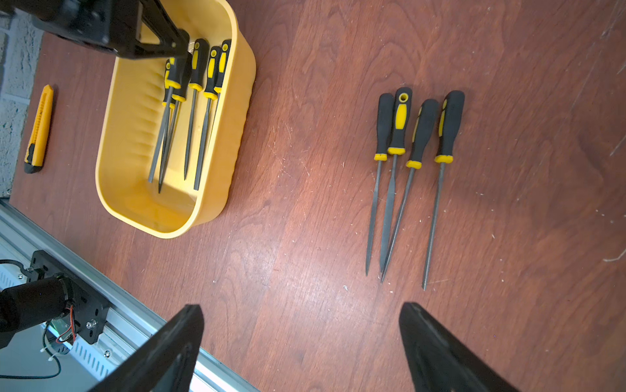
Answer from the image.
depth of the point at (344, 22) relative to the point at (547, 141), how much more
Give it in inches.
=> 2.0
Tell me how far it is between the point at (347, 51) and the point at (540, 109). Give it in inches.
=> 7.3
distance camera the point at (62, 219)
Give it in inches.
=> 15.5
